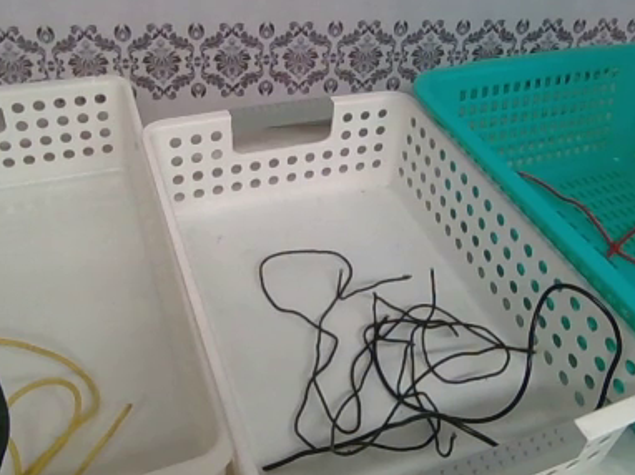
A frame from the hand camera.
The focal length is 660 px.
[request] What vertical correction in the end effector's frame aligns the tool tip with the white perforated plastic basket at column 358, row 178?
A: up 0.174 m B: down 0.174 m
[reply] B
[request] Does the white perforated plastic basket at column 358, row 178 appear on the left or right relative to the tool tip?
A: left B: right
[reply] B
